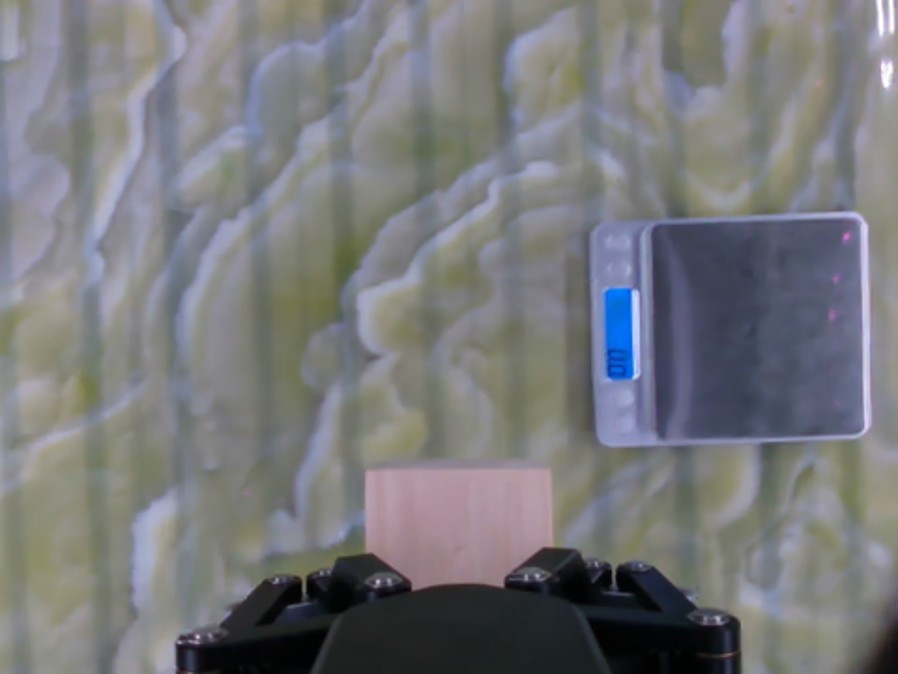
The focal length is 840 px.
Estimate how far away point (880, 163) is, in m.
0.408
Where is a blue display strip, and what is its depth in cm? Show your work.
Position in the image: (620, 298)
Edge pixels: (621, 289), (621, 379)
Span in pixels = 379 − 289 = 90 px
True span ≈ 4.2 cm
Depth = focal length × true span / span in pixels = 840 × 4.2 / 90 = 39.2 cm
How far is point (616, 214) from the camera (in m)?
0.407
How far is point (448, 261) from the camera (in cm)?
40.6
